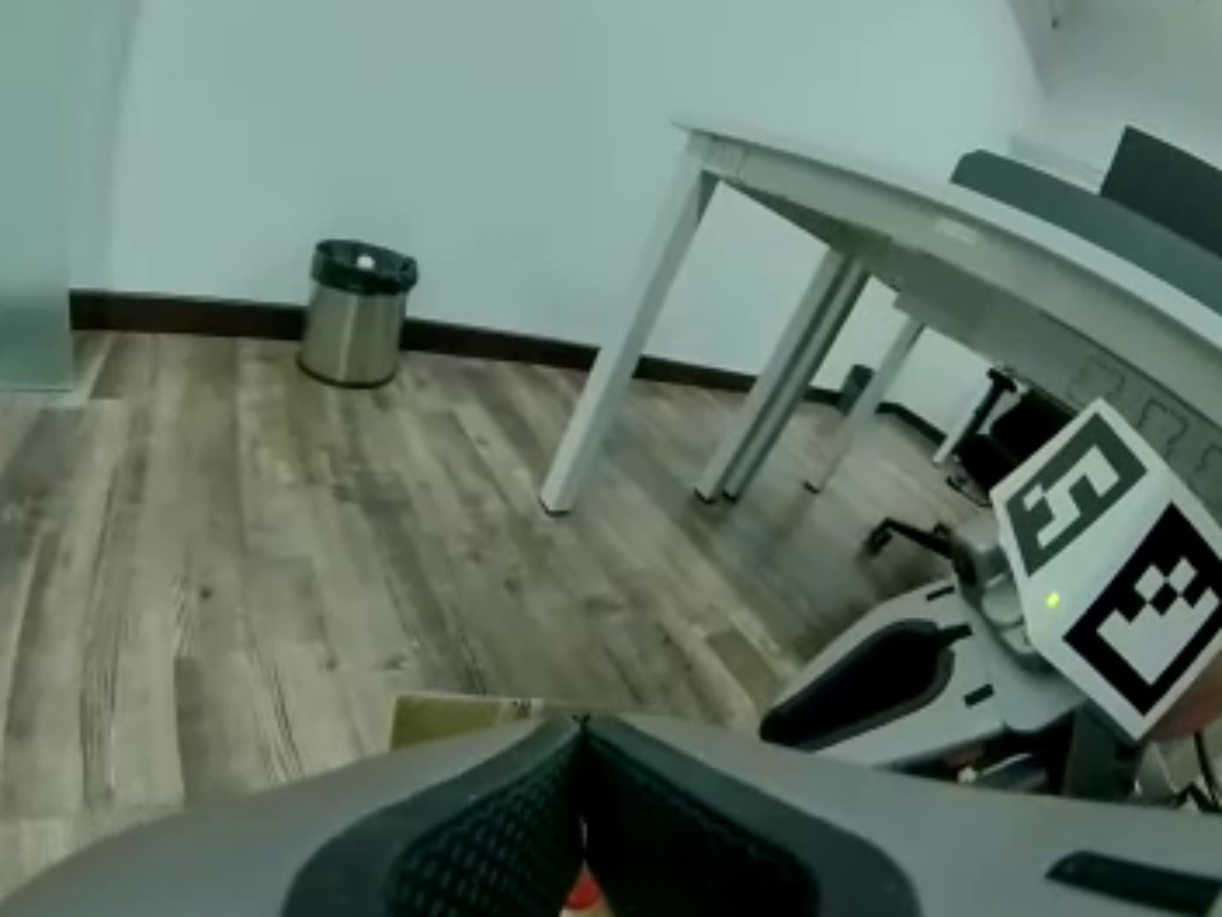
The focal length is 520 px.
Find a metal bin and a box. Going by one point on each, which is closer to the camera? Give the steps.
Metal bin: at (359, 314), depth ≈ 109.6 cm
Box: at (459, 710), depth ≈ 47.9 cm
Comparison: 47.9 < 109.6
Closer: box
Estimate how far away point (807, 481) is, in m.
1.760
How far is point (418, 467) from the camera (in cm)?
102.7
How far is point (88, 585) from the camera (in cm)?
53.4
